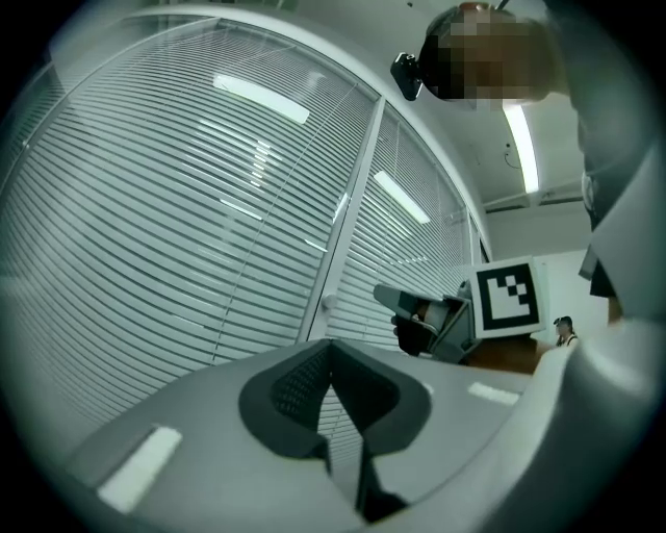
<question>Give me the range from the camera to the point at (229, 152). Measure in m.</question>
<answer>0.261 m</answer>
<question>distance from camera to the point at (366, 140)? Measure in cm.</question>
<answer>47.0 cm</answer>
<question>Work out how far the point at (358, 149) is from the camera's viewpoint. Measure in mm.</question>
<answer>463 mm</answer>
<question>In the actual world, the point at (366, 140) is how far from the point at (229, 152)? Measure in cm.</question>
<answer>45.3 cm</answer>
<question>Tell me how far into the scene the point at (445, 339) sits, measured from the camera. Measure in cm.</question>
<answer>10.9 cm</answer>
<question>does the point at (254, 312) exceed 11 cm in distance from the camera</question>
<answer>Yep</answer>
